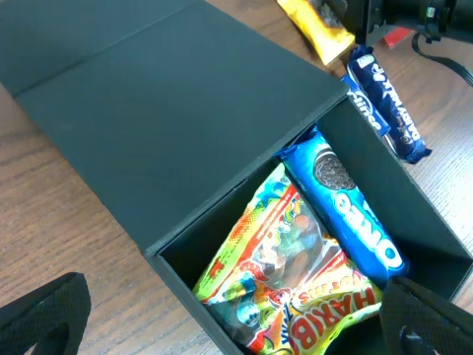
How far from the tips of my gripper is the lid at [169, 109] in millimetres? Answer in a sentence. Measured at the fingertips, my distance to the lid at [169, 109] is 177mm.
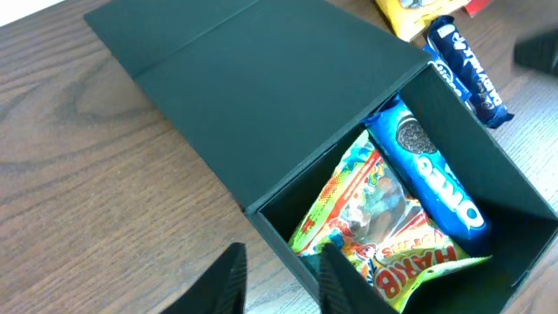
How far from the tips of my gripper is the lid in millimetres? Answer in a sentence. Measured at the fingertips, my distance to the lid is 186mm.
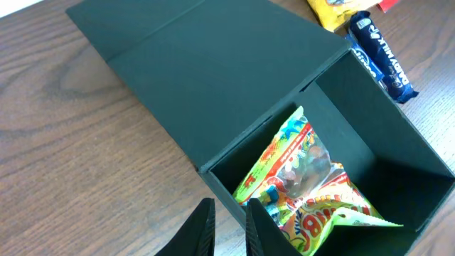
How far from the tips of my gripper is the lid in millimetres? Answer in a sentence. Measured at the fingertips, my distance to the lid is 187mm.
